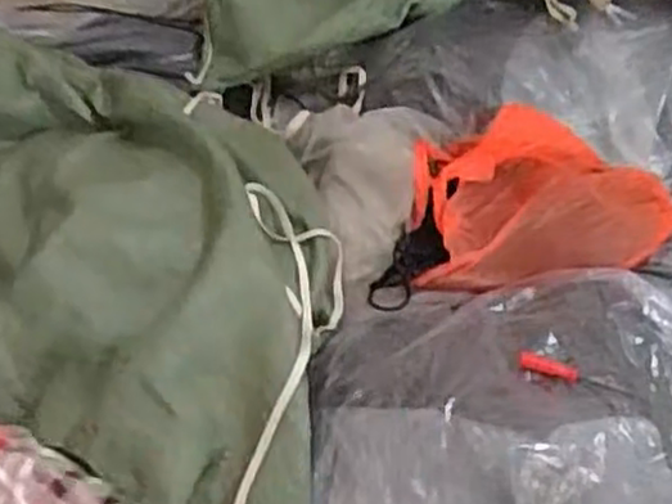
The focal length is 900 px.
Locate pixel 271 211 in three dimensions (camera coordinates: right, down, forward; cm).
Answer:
(-6.3, -4.0, 88.6)

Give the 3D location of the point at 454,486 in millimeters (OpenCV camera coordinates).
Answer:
(89, 177, 677)

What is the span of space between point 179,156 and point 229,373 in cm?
24.9

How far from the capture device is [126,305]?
0.825 meters

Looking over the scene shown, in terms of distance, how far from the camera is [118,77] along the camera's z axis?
3.328 feet

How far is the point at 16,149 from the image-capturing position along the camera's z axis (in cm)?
94.2

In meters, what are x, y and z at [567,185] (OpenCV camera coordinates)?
(0.238, -0.068, 0.922)

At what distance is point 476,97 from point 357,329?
0.300 metres

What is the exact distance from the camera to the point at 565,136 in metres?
0.967

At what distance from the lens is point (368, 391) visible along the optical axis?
740mm

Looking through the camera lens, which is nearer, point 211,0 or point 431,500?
point 431,500

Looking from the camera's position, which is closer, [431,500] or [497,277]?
[431,500]

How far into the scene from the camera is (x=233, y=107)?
1.084 meters

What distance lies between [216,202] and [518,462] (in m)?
0.378

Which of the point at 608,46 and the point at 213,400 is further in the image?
the point at 608,46

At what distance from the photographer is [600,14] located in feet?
3.449

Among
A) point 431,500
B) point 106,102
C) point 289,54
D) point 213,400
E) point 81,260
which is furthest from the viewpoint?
point 289,54

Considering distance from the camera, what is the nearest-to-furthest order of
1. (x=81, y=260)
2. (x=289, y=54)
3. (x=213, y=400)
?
(x=213, y=400) → (x=81, y=260) → (x=289, y=54)

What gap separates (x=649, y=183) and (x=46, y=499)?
0.780 metres

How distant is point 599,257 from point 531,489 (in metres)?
0.297

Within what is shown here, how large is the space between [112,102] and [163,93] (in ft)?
0.186

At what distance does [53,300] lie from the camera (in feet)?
2.682

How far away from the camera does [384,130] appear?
0.959 meters
